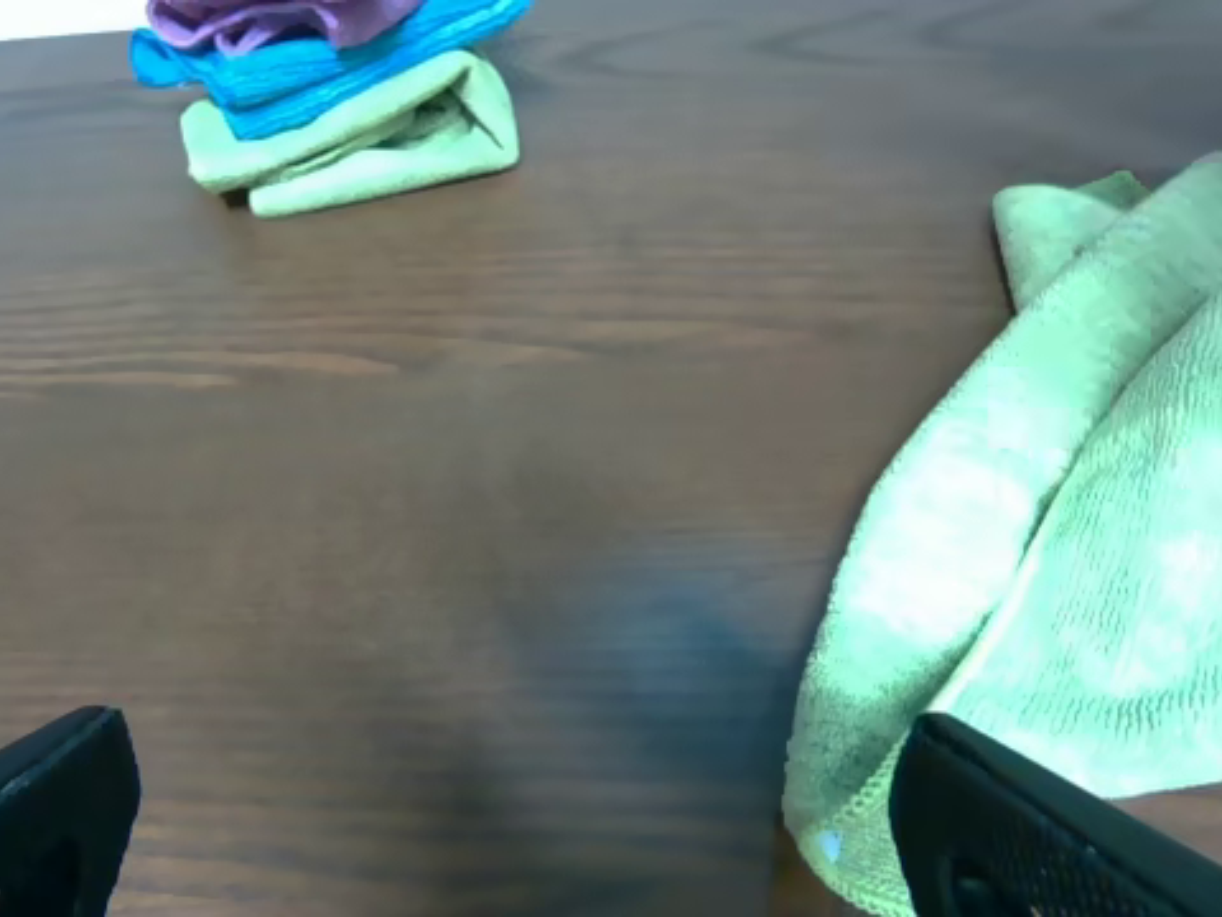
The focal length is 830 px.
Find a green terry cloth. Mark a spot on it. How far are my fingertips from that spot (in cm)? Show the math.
Where the fingertips would meet: pixel (495, 752), depth ≈ 9.5 cm
Green terry cloth: pixel (416, 136), depth ≈ 39.1 cm
Ahead = object depth - fingertip depth = 39.1 - 9.5 = 29.6 cm
Right of the fingertips ≈ -4.1 cm
Down from the fingertips ≈ -18.7 cm
Total distance = √(ahead² + right² + down²) = √(29.6² + (-4.1)² + (-18.7)²) = 35.3 cm
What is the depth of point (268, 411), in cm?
30.7
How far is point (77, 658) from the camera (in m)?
0.245
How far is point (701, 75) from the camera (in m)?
0.456
